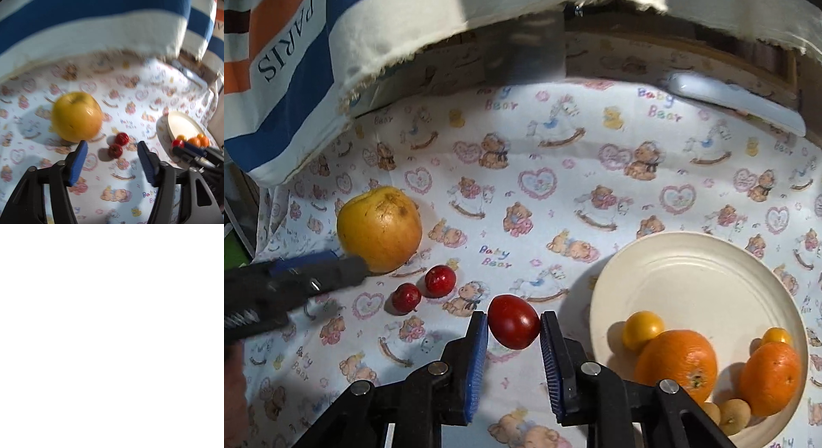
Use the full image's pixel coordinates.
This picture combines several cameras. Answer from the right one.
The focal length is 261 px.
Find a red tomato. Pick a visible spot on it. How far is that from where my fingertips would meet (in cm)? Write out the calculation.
Where the fingertips would meet: pixel (515, 322), depth: about 12.9 cm
Red tomato: pixel (514, 322), depth: about 11.6 cm
Forward = object depth - fingertip depth = 11.6 - 12.9 = -1.3 cm
Right of the fingertips: about 0.0 cm
Down from the fingertips: about -0.4 cm
Distance = sqrt(forward^2 + right^2 + down^2) = sqrt((-1.3)^2 + 0.0^2 + (-0.4)^2) = 1.4 cm
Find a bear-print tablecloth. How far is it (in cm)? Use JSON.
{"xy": [556, 178], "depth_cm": 22.5}
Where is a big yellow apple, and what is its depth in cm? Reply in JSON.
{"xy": [380, 233], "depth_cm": 20.6}
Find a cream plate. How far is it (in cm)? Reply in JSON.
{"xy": [683, 271], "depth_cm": 19.0}
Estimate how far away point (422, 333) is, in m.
0.185
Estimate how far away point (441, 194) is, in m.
0.271
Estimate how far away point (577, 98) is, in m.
0.171
